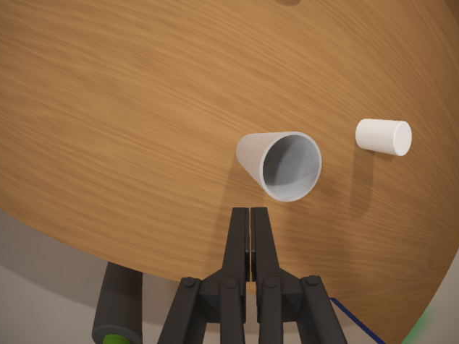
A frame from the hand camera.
<question>Teleop check — nudging the hand 49 centimeters forward, would it still be short of the cylinder? Format: JSON</question>
<answer>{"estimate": false}</answer>
<question>How much do the fingers need to go left or right to get in line with the cylinder in centimeters? Format: JSON Count right as positive.</question>
<answer>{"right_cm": 20.3}</answer>
<question>Which of point [63, 56] and the cup is closer to the fingertips? Format: JSON</question>
<answer>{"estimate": "cup"}</answer>
<question>If I wanted my jaws lined up with point [396, 139], how far would I slide sideways in centimeters? Format: JSON Use signs: + is right.</question>
<answer>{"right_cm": 21.5}</answer>
<question>What's the approach-axis offset to point [396, 139] from the fingertips in centimeters? Format: JSON</question>
<answer>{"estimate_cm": 18.0}</answer>
